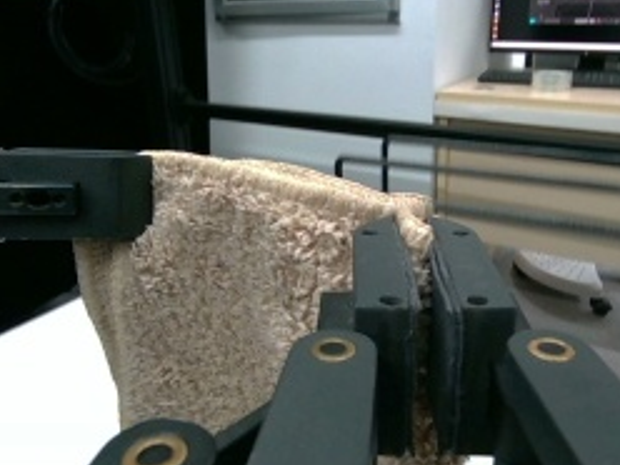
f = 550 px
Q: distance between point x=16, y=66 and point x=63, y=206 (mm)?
1476 millimetres

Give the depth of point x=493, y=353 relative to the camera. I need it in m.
0.076 metres

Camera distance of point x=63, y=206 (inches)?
6.1 inches

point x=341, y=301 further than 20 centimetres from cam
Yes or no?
no

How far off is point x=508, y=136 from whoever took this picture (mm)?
1034 millimetres

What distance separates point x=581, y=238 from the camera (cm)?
136.0 centimetres

